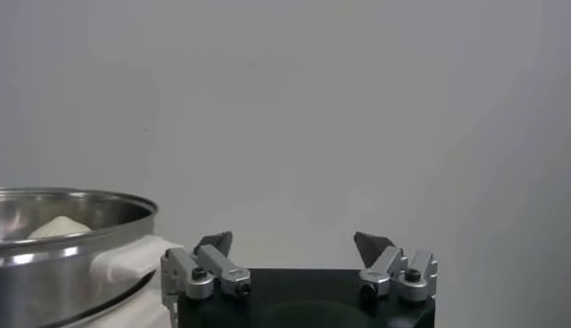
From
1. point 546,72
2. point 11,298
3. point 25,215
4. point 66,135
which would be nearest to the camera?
point 11,298

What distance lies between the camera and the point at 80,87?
68.5 cm

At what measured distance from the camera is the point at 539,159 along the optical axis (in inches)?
20.17

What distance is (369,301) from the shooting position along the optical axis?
145 millimetres

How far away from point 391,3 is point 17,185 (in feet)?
2.894

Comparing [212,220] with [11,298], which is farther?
[212,220]

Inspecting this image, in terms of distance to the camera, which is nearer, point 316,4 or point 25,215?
point 25,215

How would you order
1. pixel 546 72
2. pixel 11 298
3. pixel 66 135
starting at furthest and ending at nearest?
pixel 66 135, pixel 546 72, pixel 11 298

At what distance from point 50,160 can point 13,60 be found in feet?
0.806

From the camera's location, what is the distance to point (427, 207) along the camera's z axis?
550mm

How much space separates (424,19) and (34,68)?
81.2 cm

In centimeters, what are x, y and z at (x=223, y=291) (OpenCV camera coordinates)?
(-2.8, 5.8, 14.7)

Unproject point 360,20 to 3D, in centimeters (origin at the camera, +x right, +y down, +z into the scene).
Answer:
(13.2, -25.4, 56.7)

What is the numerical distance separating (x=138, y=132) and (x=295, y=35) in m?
0.374

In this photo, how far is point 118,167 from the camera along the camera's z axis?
2.213 ft

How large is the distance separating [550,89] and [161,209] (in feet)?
2.352

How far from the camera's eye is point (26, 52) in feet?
2.315

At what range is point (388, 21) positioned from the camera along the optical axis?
0.556 m

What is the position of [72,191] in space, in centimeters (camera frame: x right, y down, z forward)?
(-31.2, 4.1, 46.2)

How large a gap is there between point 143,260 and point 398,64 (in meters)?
0.492

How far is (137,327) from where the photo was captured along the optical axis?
288 millimetres

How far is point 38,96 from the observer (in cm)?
70.5

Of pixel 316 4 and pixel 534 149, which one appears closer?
pixel 534 149
